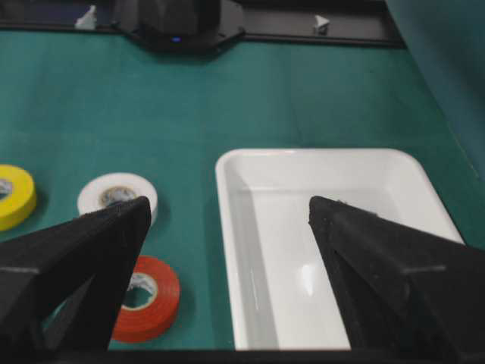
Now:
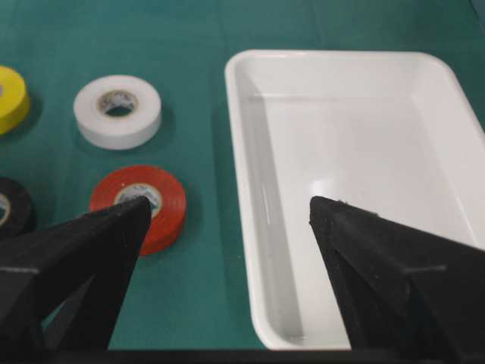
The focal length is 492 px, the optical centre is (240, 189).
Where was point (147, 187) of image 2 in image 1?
[143, 276]
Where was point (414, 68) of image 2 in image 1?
[387, 162]
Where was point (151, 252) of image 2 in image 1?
[147, 337]
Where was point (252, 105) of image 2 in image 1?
[241, 197]
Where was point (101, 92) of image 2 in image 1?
[102, 188]
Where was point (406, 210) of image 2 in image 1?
hidden
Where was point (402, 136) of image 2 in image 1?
hidden
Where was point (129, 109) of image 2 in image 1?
hidden
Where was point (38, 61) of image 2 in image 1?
[46, 162]
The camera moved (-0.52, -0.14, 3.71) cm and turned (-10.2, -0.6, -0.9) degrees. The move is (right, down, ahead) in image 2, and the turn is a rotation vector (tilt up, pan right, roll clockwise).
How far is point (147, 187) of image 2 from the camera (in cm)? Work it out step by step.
Same point in image 1: (143, 276)
Lens distortion: small
Without the rotation = (143, 276) rotated by (10.2, 0.6, 0.9) degrees = (149, 186)
Shift in x = 149 - 147 = 2 px, too small to triangulate
Depth ~ 38.5 cm
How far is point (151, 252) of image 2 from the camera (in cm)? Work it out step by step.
Same point in image 1: (147, 337)
Lens distortion: small
Without the rotation = (147, 337) rotated by (10.2, 0.6, 0.9) degrees = (154, 244)
Shift in y = 244 - 252 = -8 px, too small to triangulate
Depth ~ 36.7 cm
